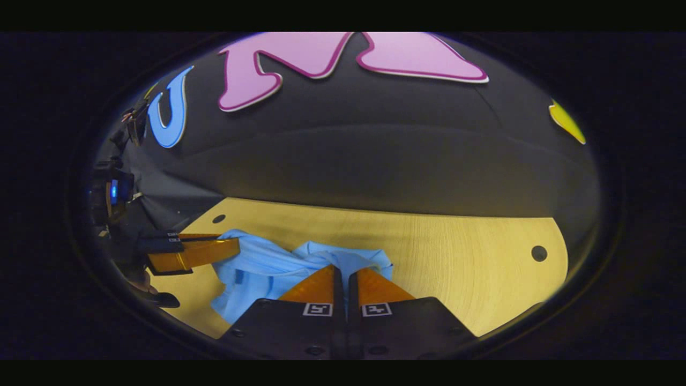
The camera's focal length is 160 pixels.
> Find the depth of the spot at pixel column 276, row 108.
approximately 16.9 centimetres
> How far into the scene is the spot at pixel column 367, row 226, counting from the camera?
approximately 35.1 centimetres
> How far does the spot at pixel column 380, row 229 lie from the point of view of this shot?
approximately 33.7 centimetres
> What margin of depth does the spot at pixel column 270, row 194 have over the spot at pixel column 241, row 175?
approximately 7.7 centimetres
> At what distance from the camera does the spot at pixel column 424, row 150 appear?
approximately 19.1 centimetres
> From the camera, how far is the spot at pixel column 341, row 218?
approximately 38.5 centimetres
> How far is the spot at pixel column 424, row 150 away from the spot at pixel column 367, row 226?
approximately 21.9 centimetres
